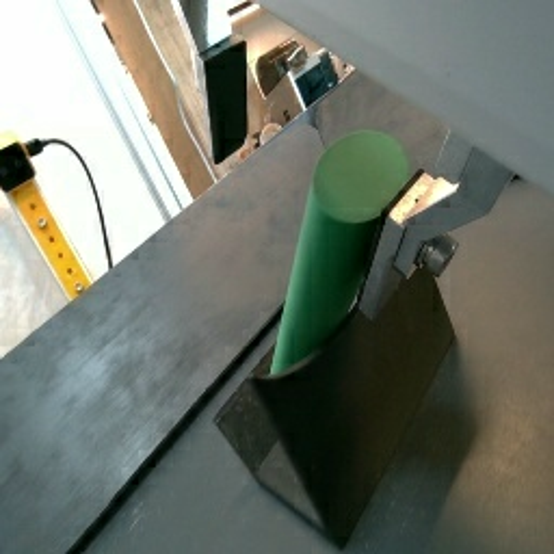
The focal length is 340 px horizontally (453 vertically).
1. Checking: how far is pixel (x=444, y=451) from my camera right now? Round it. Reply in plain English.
About 0.16 m.
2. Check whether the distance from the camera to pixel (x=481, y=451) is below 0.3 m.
Yes.
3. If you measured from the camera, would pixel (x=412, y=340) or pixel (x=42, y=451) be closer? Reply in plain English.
Pixel (x=412, y=340) is closer.
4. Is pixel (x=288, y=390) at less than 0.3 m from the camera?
Yes.
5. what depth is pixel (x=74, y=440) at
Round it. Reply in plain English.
It's 0.33 m away.
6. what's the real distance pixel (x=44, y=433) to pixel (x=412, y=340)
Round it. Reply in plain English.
Around 0.35 m.
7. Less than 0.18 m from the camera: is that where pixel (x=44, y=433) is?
No.
